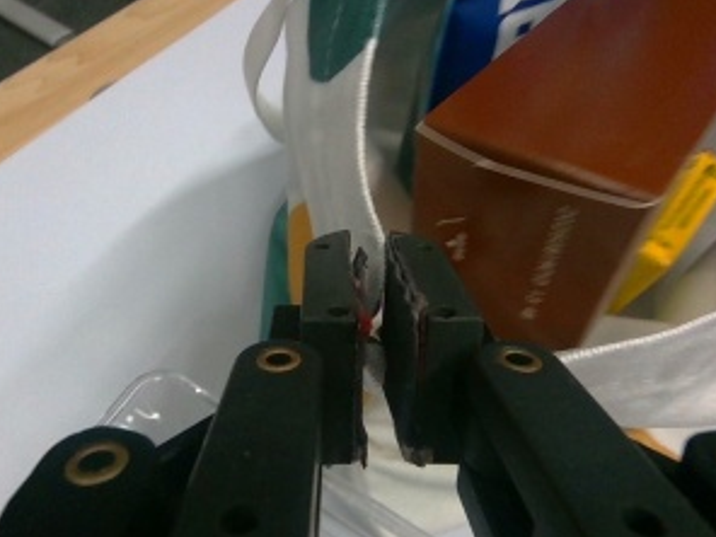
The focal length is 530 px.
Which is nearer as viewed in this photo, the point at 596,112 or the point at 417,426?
the point at 417,426

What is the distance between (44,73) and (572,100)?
0.387 m

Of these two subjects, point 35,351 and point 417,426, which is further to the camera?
point 35,351

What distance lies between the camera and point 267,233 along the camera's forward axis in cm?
28.8

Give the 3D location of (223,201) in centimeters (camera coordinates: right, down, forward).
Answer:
(-7.7, -3.8, 29.7)

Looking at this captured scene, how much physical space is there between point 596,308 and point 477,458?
6.7 cm

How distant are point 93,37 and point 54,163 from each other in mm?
161

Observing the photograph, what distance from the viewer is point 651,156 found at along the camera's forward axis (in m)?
0.123

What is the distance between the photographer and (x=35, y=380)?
0.225 m

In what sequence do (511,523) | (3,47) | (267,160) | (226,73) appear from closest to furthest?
(511,523), (267,160), (226,73), (3,47)

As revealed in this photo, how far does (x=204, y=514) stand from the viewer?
48mm

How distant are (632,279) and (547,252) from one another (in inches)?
2.28

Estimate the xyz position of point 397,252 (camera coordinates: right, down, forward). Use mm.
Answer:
(7, -3, 99)

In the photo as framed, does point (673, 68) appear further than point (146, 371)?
No

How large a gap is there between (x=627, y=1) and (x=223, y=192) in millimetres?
216

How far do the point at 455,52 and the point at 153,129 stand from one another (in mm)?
231

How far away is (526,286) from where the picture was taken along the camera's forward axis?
0.134m

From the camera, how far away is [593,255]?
130 millimetres

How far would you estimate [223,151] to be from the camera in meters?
0.319

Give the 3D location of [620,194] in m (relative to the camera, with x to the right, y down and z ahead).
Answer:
(0.057, -0.016, 0.119)

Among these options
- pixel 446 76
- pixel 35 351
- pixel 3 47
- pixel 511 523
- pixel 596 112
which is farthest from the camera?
pixel 3 47

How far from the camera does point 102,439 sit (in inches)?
2.31

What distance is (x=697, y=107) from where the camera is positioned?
131mm
